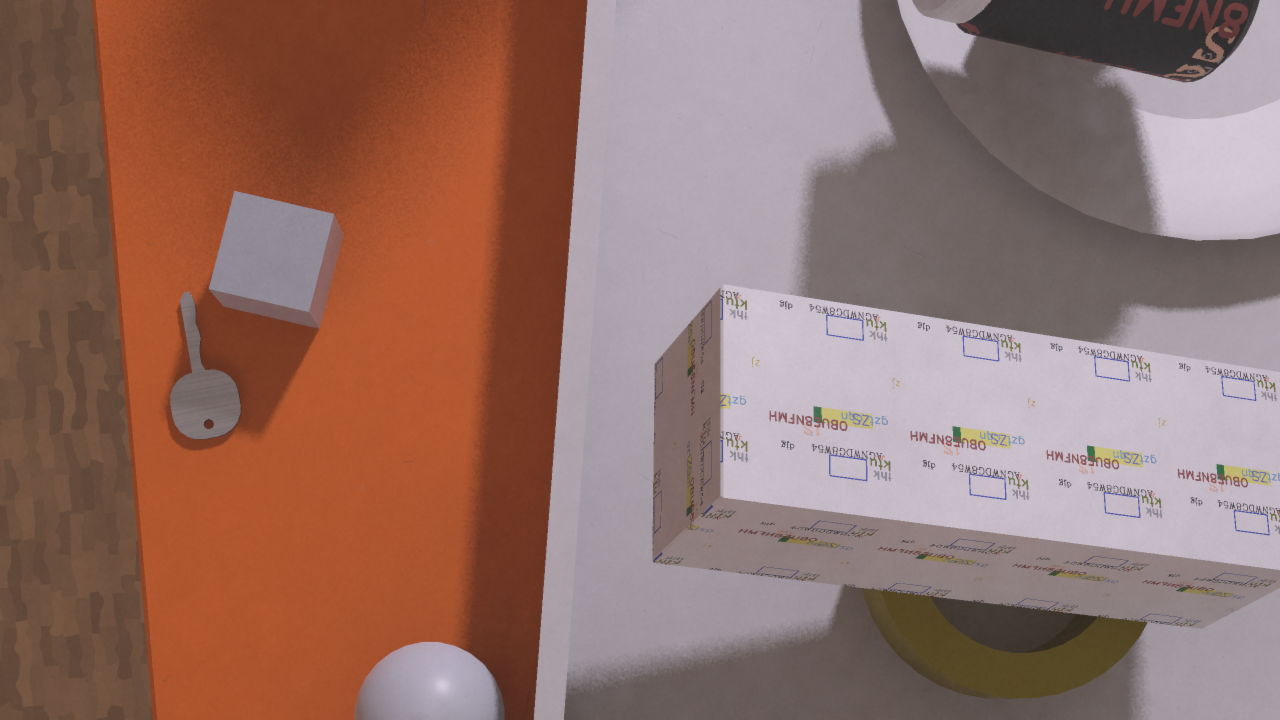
Say the depth of the box at pixel 964,462. Measure in millimetres. Return JSON.
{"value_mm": 775}
Say the depth of the surface at 642,590. Measure in millimetres. Return JSON.
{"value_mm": 915}
Say the depth of the surface at 850,290. Measure in millimetres. Return JSON.
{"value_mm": 935}
Say the depth of the key at pixel 203,389. Measure in millimetres. Return JSON.
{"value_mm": 920}
Say the depth of the cube at pixel 276,259. Measure in millimetres. Return JSON.
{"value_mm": 893}
Say the depth of the surface at 446,661. Measure in millimetres. Return JSON.
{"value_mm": 865}
